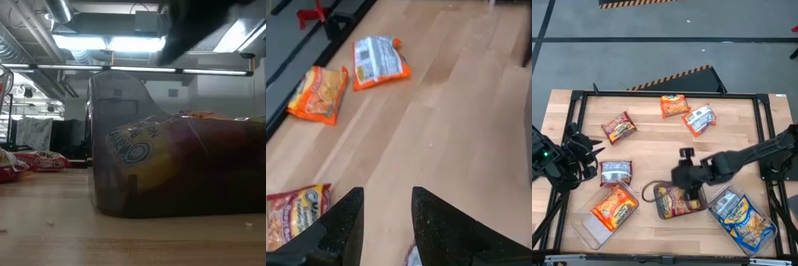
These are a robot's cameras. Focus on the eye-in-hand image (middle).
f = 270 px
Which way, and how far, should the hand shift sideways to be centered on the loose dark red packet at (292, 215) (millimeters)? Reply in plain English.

I need to move sideways to line up with the loose dark red packet at (292, 215), and the move is 113 millimeters to the left.

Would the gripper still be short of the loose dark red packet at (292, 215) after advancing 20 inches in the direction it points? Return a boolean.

False

